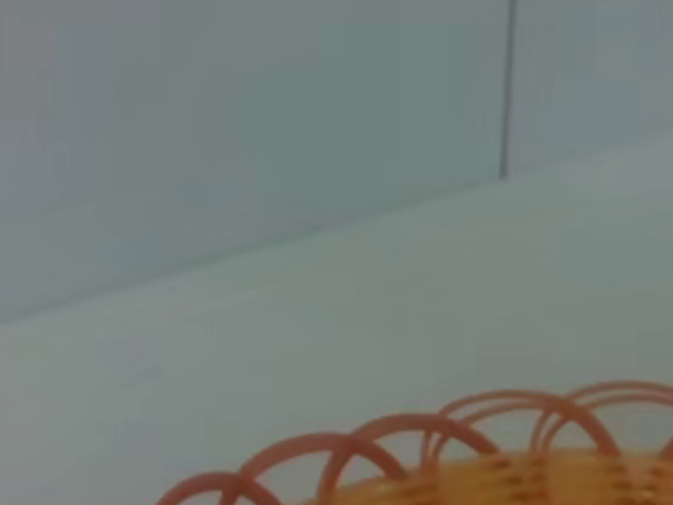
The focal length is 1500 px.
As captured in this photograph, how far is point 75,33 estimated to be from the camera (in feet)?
1.642

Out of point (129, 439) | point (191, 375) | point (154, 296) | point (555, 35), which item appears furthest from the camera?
point (555, 35)

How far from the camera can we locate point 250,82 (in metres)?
0.566

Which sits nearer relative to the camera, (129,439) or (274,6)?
(129,439)

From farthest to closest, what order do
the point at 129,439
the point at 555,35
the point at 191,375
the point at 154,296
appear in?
the point at 555,35, the point at 154,296, the point at 191,375, the point at 129,439

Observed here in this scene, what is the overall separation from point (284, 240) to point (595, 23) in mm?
212

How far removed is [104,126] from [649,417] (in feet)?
0.687

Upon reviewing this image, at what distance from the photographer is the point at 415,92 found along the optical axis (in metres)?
0.637

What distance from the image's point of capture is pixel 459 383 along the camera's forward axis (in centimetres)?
47.2

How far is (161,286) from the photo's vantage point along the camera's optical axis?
0.550 m

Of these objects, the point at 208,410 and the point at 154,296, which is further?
the point at 154,296

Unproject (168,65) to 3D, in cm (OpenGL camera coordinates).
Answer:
(-5.9, 6.6, -53.4)

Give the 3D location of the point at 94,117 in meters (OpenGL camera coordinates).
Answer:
(-0.083, 0.047, -0.516)

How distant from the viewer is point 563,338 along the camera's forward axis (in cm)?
51.0

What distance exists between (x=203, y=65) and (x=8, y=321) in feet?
0.383

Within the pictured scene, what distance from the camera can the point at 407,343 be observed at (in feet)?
1.649

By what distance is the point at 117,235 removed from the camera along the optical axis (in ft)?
1.764

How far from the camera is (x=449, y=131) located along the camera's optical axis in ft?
2.169

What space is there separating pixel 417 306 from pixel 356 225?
97 millimetres

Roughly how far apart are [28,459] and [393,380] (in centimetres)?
12.0

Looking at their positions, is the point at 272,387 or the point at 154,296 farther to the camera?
the point at 154,296

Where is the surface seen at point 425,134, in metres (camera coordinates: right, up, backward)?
(0.038, 0.051, -0.649)

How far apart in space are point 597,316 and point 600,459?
20.0 cm
